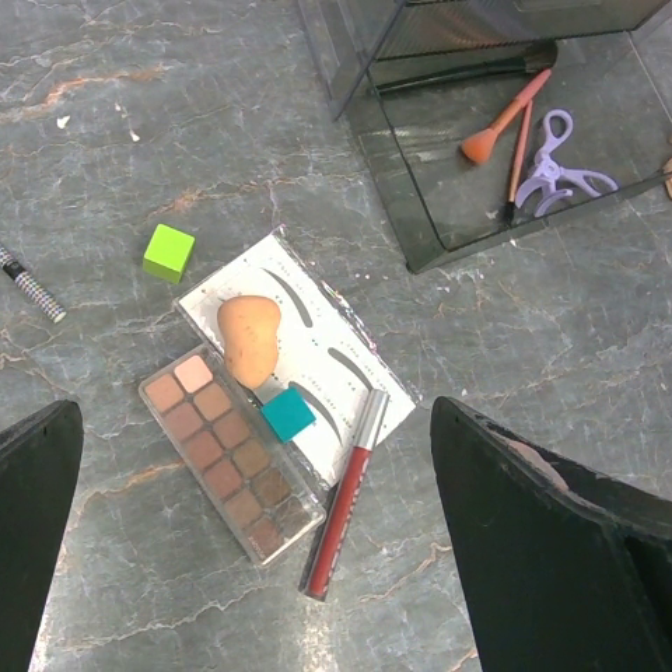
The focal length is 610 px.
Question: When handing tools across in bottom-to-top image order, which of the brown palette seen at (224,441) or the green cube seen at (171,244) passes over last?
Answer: the green cube

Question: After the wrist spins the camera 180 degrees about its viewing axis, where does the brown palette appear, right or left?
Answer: right

